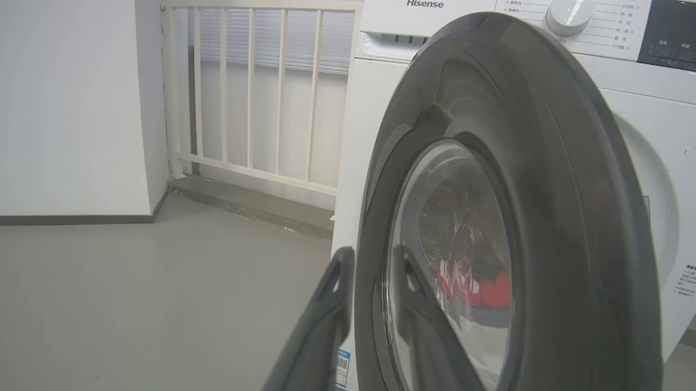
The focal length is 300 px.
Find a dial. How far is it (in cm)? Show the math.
Pixel: (570, 12)
Edge pixels: (546, 15), (592, 15)
Size in pixels = 592 - 546 = 46 px
True size ≈ 5.6 cm
Distance = focal length · true size / size in pixels = 300 · 5.6 / 46 = 36.5 cm
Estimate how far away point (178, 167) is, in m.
1.750
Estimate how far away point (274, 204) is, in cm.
165.1
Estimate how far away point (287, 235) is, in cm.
152.6
